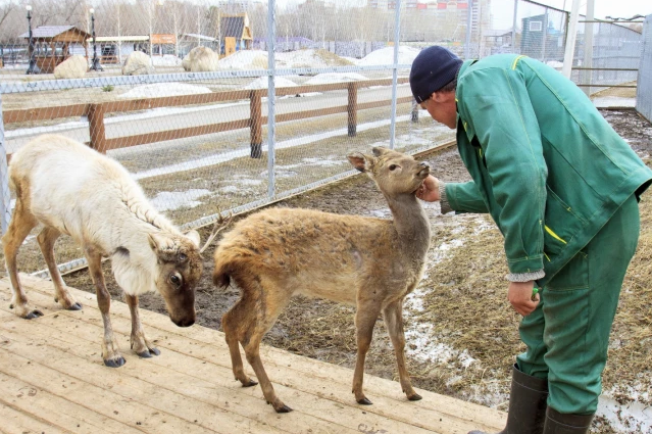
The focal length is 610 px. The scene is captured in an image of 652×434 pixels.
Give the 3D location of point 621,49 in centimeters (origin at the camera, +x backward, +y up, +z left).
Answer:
(-3003, 816, -1444)

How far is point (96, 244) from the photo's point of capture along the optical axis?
13.7 ft

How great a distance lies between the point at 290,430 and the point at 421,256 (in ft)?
4.12

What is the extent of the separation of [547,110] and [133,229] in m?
2.73

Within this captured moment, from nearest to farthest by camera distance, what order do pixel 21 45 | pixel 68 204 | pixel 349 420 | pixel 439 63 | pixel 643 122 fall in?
pixel 439 63 → pixel 349 420 → pixel 68 204 → pixel 21 45 → pixel 643 122

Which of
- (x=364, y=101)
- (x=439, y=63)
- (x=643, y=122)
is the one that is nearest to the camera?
(x=439, y=63)

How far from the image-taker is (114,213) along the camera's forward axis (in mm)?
4136

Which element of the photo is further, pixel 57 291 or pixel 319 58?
pixel 319 58

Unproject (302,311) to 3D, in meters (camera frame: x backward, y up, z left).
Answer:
(-5.42, -0.84, 0.21)

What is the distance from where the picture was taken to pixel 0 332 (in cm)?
438

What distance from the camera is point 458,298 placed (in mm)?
5415

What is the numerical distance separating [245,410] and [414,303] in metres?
2.40

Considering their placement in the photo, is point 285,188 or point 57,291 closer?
point 57,291

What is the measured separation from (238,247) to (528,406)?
172 centimetres

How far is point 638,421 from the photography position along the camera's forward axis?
11.9 ft

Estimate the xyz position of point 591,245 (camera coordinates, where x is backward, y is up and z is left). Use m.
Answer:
(-2.46, -0.12, -1.07)

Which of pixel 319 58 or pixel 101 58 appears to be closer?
pixel 101 58

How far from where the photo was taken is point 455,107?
2.75m

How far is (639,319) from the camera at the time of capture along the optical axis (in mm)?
4577

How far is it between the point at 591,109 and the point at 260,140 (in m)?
8.38

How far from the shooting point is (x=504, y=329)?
4.76m

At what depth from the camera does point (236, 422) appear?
10.8ft

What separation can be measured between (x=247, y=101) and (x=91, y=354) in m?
6.80
